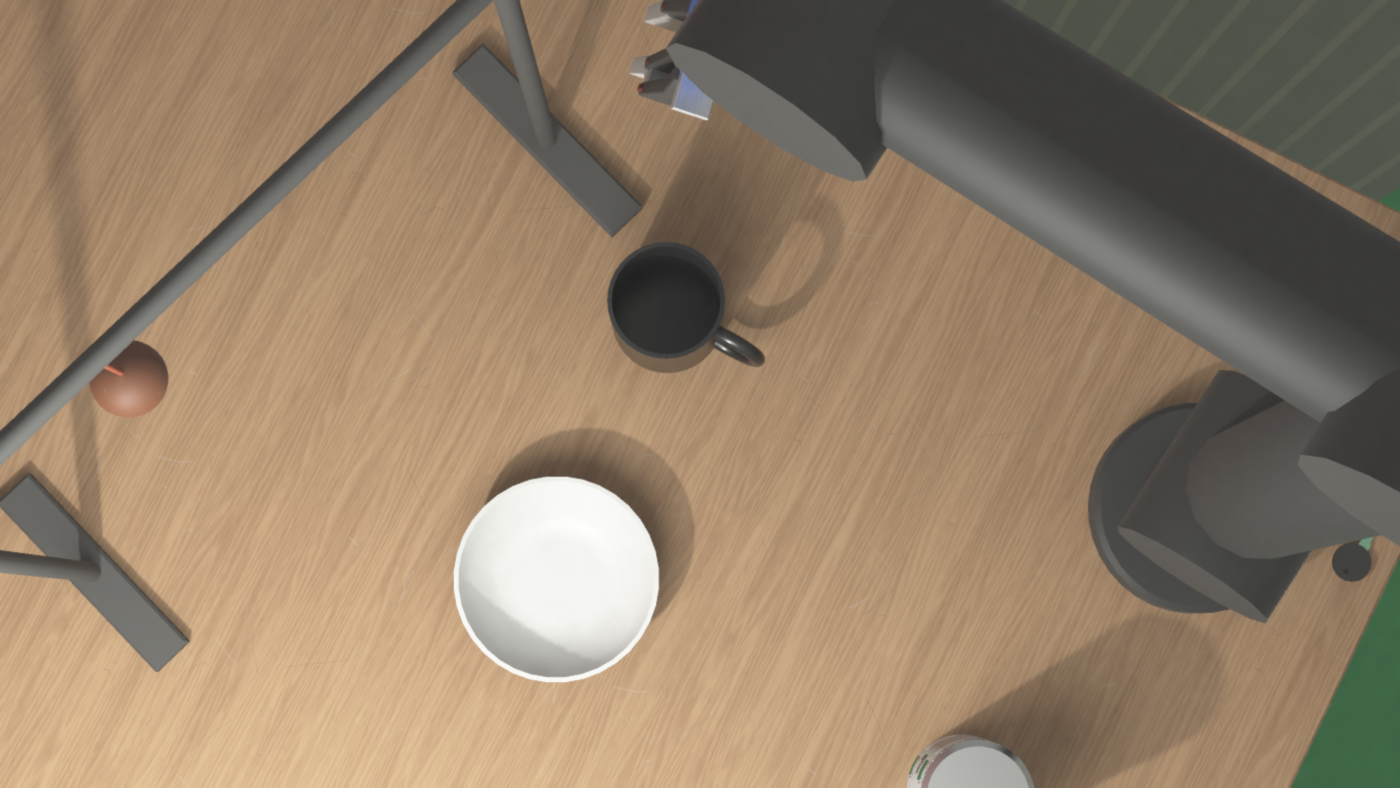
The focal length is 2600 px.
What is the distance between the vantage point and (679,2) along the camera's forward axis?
1377 mm

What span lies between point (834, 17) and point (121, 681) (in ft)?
2.844

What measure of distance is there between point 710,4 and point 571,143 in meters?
0.651

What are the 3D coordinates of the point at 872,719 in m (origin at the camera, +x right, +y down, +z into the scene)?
(0.118, 0.222, 1.773)

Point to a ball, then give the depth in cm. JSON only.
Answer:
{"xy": [134, 382], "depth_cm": 140.6}

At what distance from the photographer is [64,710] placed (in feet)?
5.815

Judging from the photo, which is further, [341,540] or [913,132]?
[341,540]

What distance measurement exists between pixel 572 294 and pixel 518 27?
0.376m

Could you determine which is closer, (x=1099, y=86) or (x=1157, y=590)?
(x=1099, y=86)

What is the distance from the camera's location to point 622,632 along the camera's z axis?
5.771 ft

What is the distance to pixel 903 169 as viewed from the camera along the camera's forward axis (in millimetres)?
1810

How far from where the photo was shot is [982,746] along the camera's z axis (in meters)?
1.663

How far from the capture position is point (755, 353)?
5.656ft

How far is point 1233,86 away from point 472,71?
37.44 inches

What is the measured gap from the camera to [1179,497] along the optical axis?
158.1cm

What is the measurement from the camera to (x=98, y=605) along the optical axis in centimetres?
176.7

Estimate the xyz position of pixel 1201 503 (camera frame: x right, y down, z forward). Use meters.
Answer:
(0.297, 0.065, 1.538)

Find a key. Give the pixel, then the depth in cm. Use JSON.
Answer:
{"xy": [1352, 560], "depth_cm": 178.1}
